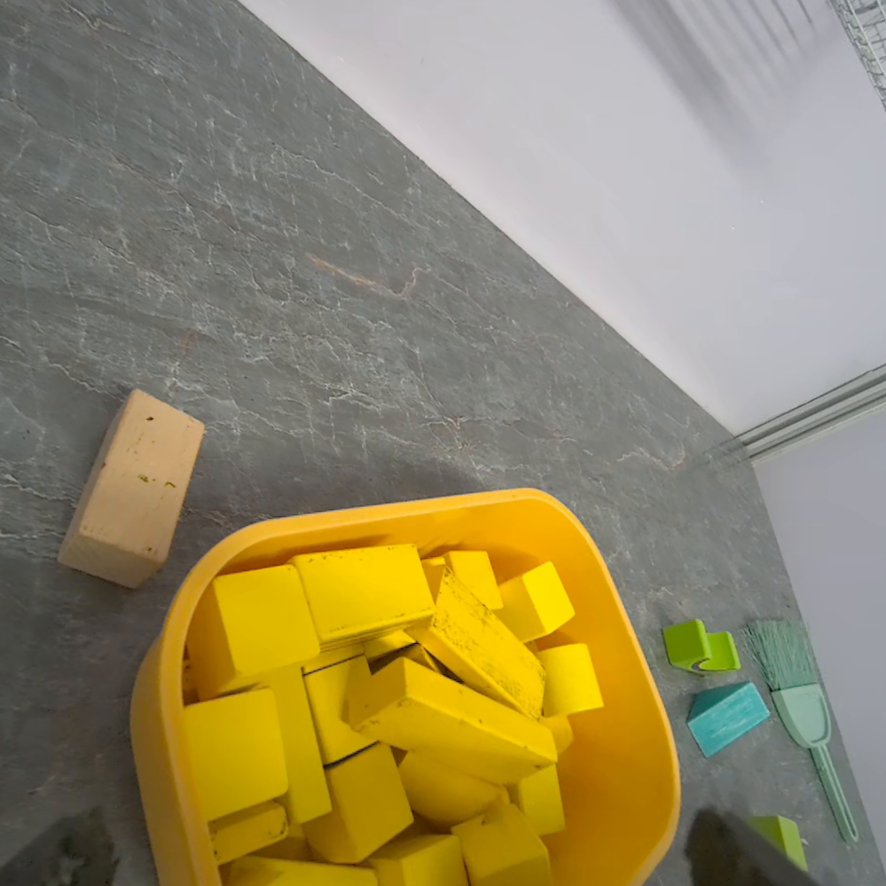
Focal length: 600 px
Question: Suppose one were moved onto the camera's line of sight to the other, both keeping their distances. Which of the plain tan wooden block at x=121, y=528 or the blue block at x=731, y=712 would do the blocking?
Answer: The plain tan wooden block

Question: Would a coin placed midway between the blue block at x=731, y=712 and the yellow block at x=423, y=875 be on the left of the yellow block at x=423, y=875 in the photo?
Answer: No

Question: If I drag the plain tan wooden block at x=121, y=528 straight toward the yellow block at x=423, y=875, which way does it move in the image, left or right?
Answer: Right

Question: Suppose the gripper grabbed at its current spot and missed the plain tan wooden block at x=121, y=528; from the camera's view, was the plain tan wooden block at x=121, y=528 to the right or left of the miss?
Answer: Left

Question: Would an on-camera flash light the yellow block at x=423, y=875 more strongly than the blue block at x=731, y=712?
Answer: Yes

